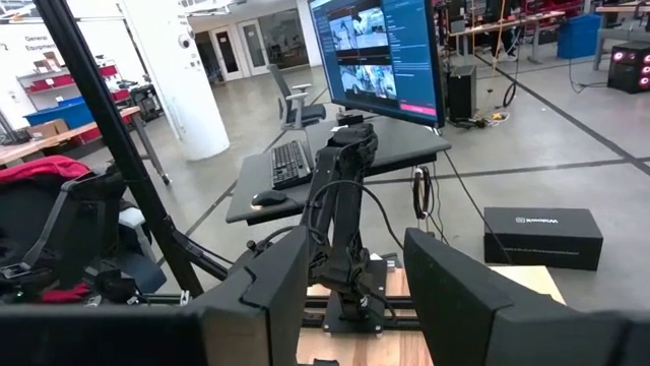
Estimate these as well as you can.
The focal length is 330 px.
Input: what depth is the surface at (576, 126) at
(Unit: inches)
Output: ~128.3 in
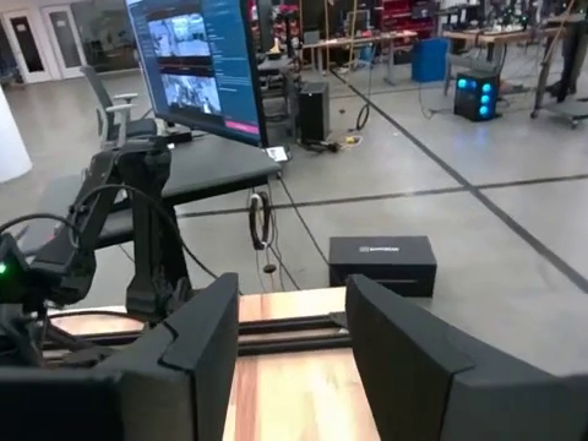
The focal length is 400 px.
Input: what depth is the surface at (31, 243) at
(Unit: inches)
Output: ~40.5 in
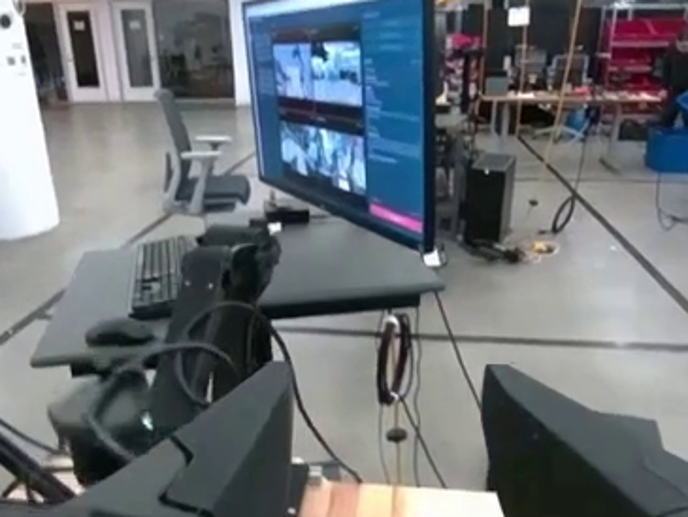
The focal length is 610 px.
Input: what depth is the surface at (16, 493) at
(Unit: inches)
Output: ~32.3 in
